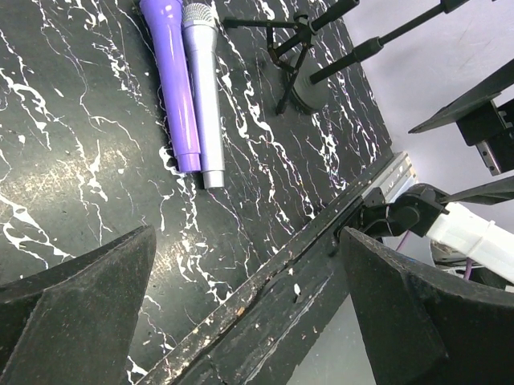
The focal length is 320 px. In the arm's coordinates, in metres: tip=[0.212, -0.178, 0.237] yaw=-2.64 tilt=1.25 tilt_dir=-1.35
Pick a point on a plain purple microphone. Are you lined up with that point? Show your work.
Plain purple microphone: pixel (163, 14)
Spot straight below the gripper: (105, 257)
Gap right in the image ~ 0.014 m
Gap up in the image ~ 0.273 m
Image right, in the arm's axes = (cos(yaw), sin(yaw)) = (cos(-2.64), sin(-2.64)) = (-0.877, -0.481)
Image up, in the arm's axes = (-sin(yaw), cos(yaw)) = (0.481, -0.877)
Move = gap right * image right + gap up * image up = 0.014 * (-0.877, -0.481) + 0.273 * (0.481, -0.877) = (0.119, -0.246) m
Goal = tip + move = (0.212, -0.178) + (0.119, -0.246) = (0.331, -0.424) m
Length of the move = sqrt(0.119**2 + (-0.246)**2) = 0.273 m
Lined up (within 0.02 m)? 0.273 >= 0.02, so no
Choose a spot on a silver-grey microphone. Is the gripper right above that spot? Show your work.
Silver-grey microphone: pixel (198, 24)
Spot straight below the gripper: (105, 257)
Gap right in the image ~ 0.058 m
Gap up in the image ~ 0.281 m
Image right, in the arm's axes = (cos(yaw), sin(yaw)) = (cos(-2.64), sin(-2.64)) = (-0.877, -0.481)
Image up, in the arm's axes = (-sin(yaw), cos(yaw)) = (0.481, -0.877)
Move = gap right * image right + gap up * image up = 0.058 * (-0.877, -0.481) + 0.281 * (0.481, -0.877) = (0.084, -0.274) m
Goal = tip + move = (0.212, -0.178) + (0.084, -0.274) = (0.296, -0.452) m
Length of the move = sqrt(0.084**2 + (-0.274)**2) = 0.287 m
Lined up (within 0.02 m)? 0.287 >= 0.02, so no
